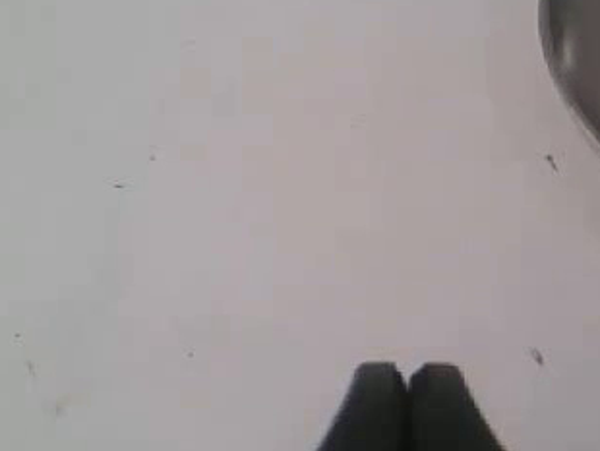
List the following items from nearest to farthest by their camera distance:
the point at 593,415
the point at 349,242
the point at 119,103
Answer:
the point at 593,415 → the point at 349,242 → the point at 119,103

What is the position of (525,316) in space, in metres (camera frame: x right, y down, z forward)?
(0.060, 0.024, 0.249)

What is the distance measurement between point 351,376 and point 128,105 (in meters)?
0.135

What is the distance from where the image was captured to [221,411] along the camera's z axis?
0.782 feet

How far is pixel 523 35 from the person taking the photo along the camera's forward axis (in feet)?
1.098

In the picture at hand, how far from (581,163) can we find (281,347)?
11.1cm

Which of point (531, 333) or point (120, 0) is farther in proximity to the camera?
point (120, 0)

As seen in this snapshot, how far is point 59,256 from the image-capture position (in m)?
0.280

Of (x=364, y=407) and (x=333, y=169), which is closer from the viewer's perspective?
(x=364, y=407)

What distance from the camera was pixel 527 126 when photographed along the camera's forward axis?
30.0 centimetres

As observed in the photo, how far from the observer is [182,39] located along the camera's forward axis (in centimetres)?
35.0

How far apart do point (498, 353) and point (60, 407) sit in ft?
0.358

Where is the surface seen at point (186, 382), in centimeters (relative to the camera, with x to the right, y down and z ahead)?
(-2.8, 3.9, 24.5)

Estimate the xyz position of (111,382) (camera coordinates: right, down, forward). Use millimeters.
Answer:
(-47, 39, 247)

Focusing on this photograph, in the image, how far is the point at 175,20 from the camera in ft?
1.177

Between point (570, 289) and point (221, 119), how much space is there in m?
0.128

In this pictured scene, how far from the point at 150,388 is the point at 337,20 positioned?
165 millimetres

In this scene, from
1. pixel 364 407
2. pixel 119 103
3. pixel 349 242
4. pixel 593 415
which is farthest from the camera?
pixel 119 103

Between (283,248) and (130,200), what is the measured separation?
2.06 inches

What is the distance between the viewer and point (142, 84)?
0.333 meters

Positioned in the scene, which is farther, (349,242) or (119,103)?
(119,103)

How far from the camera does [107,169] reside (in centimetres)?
30.4

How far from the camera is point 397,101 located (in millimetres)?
315
